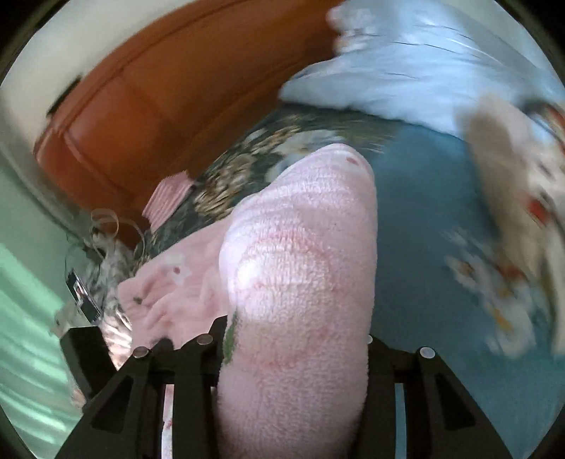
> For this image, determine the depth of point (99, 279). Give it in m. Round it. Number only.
0.50
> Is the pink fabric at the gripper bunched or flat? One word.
bunched
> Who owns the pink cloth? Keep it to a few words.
Can't tell from the photo.
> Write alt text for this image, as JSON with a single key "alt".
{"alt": "Wrist camera view of a pale pink cloth held up by a black gripper, with a bed and brown headboard behind it"}
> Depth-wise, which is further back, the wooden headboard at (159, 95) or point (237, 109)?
point (237, 109)
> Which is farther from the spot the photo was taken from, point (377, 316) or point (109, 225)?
point (109, 225)
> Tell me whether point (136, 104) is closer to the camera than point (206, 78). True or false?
True
